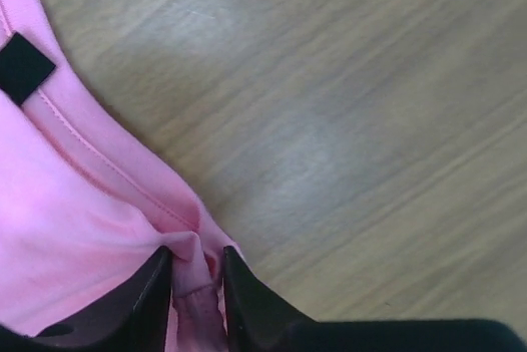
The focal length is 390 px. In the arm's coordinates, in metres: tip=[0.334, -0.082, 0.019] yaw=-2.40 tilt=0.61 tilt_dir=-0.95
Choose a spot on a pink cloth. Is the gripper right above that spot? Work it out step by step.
Pink cloth: at (24, 211)
Where the gripper would land: (195, 255)
Error right in the image ≈ -0.059 m
Error up in the image ≈ 0.020 m
Image right, in the arm's axes = (cos(yaw), sin(yaw)) = (cos(-2.40), sin(-2.40)) = (-0.737, -0.675)
Image up, in the arm's axes = (-sin(yaw), cos(yaw)) = (0.675, -0.737)
Move = error right × image right + error up × image up = -0.059 × (-0.737, -0.675) + 0.020 × (0.675, -0.737) = (0.057, 0.025) m
Goal = tip + move = (0.334, -0.082) + (0.057, 0.025) = (0.391, -0.057) m
Distance to move = √(0.057² + 0.025²) = 0.062 m
Lined up (within 0.02 m)? 0.062 ≥ 0.02, so no
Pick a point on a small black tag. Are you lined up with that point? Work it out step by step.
Small black tag: at (20, 66)
Where the gripper would land: (195, 255)
Error right in the image ≈ -0.055 m
Error up in the image ≈ 0.068 m
Image right, in the arm's axes = (cos(yaw), sin(yaw)) = (cos(-2.40), sin(-2.40)) = (-0.737, -0.675)
Image up, in the arm's axes = (-sin(yaw), cos(yaw)) = (0.675, -0.737)
Move = error right × image right + error up × image up = -0.055 × (-0.737, -0.675) + 0.068 × (0.675, -0.737) = (0.086, -0.013) m
Goal = tip + move = (0.334, -0.082) + (0.086, -0.013) = (0.420, -0.095) m
Distance to move = √(0.086² + (-0.013)²) = 0.087 m
Lined up (within 0.02 m)? 0.087 ≥ 0.02, so no
